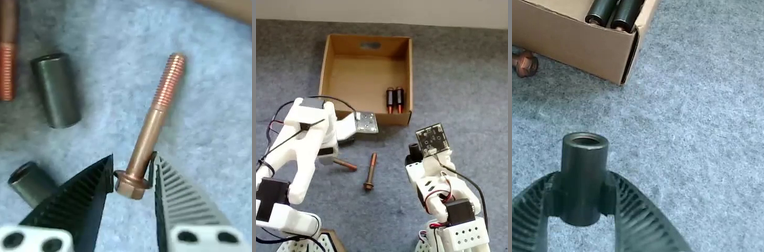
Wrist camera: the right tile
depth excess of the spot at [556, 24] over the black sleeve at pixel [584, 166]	6.6 cm
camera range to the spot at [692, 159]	21.3 cm
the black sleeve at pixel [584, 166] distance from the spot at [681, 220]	11.3 cm
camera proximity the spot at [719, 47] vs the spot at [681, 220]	the spot at [681, 220]
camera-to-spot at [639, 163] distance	20.5 cm
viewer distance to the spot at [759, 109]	23.8 cm
